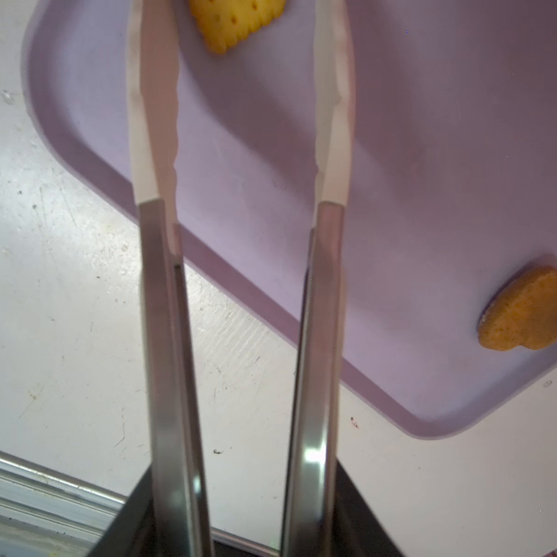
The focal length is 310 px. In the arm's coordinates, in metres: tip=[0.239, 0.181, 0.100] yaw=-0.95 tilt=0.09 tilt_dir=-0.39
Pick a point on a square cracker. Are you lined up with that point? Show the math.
Square cracker: at (235, 22)
Spot straight below the gripper: (238, 301)
Error right in the image ≈ -0.001 m
Error up in the image ≈ 0.120 m
Image right, in the arm's axes = (cos(yaw), sin(yaw)) = (cos(-0.95), sin(-0.95)) = (0.582, -0.813)
Image up, in the arm's axes = (-sin(yaw), cos(yaw)) = (0.813, 0.582)
Move = error right × image right + error up × image up = -0.001 × (0.582, -0.813) + 0.120 × (0.813, 0.582) = (0.097, 0.071) m
Goal = tip + move = (0.239, 0.181) + (0.097, 0.071) = (0.336, 0.252) m
Length of the move = √(0.097² + 0.071²) = 0.120 m
Lined up (within 0.02 m)? 0.120 ≥ 0.02, so no
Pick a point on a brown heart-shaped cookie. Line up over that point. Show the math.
Brown heart-shaped cookie: at (525, 309)
Spot straight below the gripper: (238, 301)
Error right in the image ≈ 0.167 m
Error up in the image ≈ -0.002 m
Image right, in the arm's axes = (cos(yaw), sin(yaw)) = (cos(-0.95), sin(-0.95)) = (0.582, -0.813)
Image up, in the arm's axes = (-sin(yaw), cos(yaw)) = (0.813, 0.582)
Move = error right × image right + error up × image up = 0.167 × (0.582, -0.813) + (-0.002) × (0.813, 0.582) = (0.096, -0.137) m
Goal = tip + move = (0.239, 0.181) + (0.096, -0.137) = (0.335, 0.044) m
Length of the move = √(0.096² + (-0.137)²) = 0.167 m
Lined up to begin with (within 0.02 m)? 0.167 ≥ 0.02, so no
